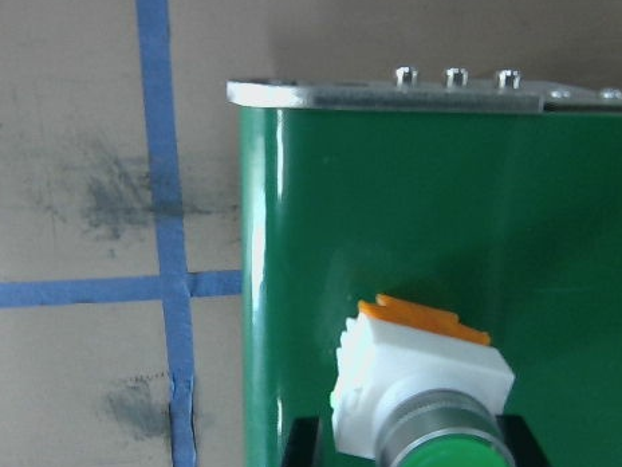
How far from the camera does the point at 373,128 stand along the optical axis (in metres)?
0.160

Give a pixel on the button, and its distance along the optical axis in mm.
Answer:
(429, 411), 134 mm

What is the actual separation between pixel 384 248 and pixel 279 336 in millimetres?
39

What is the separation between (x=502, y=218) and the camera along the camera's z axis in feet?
0.563

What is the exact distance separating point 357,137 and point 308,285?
0.141 feet

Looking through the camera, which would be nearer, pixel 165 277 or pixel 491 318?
pixel 491 318

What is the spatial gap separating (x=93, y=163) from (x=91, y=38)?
4.3cm

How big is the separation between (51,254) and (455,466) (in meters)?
0.171

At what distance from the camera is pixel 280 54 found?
0.220m

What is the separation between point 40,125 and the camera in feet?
0.730

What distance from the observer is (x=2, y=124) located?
0.222m

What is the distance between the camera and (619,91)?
0.754 ft

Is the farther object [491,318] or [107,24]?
[107,24]

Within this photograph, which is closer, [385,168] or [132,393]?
[385,168]

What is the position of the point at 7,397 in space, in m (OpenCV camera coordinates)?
(-0.118, 0.064, 0.254)

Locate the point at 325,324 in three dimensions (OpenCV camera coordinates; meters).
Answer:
(0.004, 0.026, 0.177)

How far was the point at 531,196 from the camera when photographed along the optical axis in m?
0.171

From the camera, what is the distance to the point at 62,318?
24.5 centimetres
